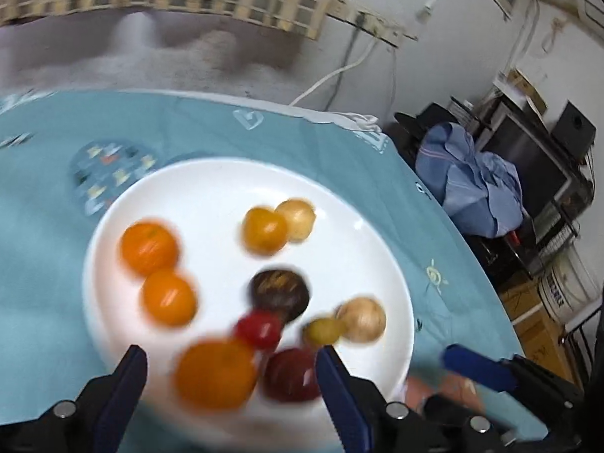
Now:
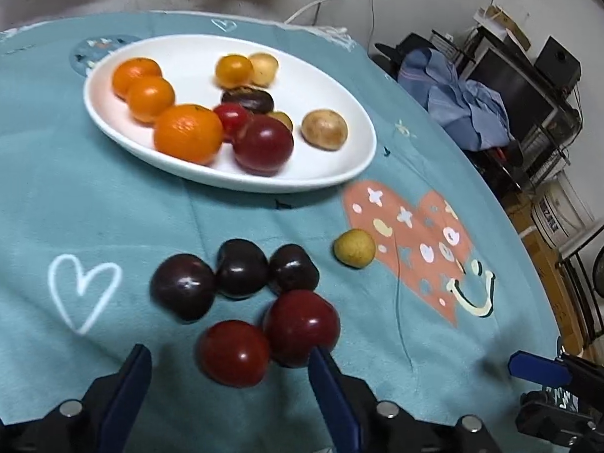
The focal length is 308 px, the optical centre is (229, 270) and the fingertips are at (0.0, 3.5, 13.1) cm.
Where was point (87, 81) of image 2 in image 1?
[89, 248]
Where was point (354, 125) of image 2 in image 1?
[392, 308]
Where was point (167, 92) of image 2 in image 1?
[188, 298]
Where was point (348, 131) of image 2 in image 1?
[386, 319]
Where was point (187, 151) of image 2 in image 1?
[214, 400]
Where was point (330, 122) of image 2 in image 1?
[372, 321]
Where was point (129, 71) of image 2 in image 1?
[141, 249]
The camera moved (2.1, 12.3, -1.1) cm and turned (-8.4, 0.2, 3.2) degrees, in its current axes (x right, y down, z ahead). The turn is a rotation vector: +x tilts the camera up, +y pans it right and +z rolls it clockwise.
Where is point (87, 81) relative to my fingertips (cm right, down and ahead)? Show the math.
Match in image 1: (89, 248)
Lens distortion: too large to triangulate
Depth by eye ≈ 19.0 cm
Right of the camera ≈ -11.2 cm
Down from the camera ≈ -14.9 cm
From the fingertips = (right, down, depth) - fingertips = (-11.2, -14.9, 19.0) - (0.0, 3.5, 13.1) = (-11.2, -18.4, 5.9) cm
Between the fingers? no
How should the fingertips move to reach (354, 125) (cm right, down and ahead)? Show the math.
Match in image 1: (392, 308)
Lens distortion: too large to triangulate
Depth by eye ≈ 25.0 cm
Right of the camera ≈ 11.8 cm
Down from the camera ≈ -13.7 cm
From the fingertips = (right, down, depth) - fingertips = (11.8, -13.7, 25.0) - (0.0, 3.5, 13.1) = (11.8, -17.2, 11.9) cm
Between the fingers? no
